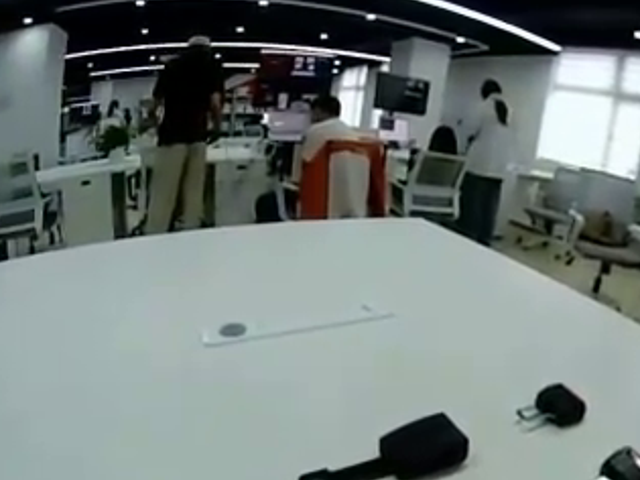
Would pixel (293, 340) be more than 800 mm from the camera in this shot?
No
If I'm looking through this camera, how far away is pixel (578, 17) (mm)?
4066 mm
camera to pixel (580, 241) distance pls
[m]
2.898 m
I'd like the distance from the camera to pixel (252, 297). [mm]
714 mm
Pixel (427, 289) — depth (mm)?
781 mm
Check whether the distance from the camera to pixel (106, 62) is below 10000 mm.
Yes
